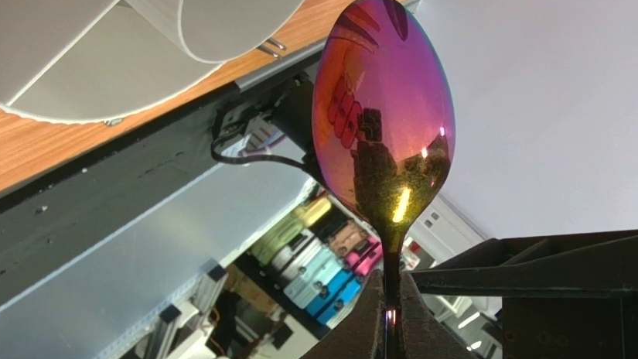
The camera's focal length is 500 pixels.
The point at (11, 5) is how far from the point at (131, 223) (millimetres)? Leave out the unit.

396

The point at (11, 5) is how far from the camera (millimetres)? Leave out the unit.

141

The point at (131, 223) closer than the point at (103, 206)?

Nope

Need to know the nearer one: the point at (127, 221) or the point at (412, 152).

point at (412, 152)

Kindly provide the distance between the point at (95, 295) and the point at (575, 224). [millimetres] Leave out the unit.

675

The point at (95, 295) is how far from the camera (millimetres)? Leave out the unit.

573

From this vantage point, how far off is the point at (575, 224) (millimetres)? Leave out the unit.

752

